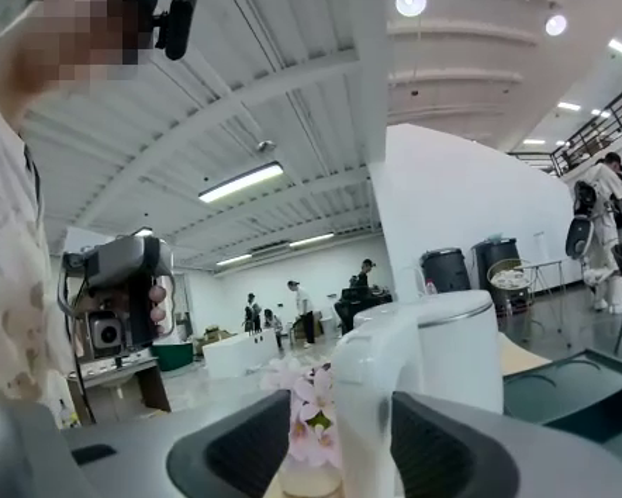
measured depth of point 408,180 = 2.89 meters
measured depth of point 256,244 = 5.14 meters
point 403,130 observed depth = 3.11 meters
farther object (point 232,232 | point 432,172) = point 232,232
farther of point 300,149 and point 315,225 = point 315,225
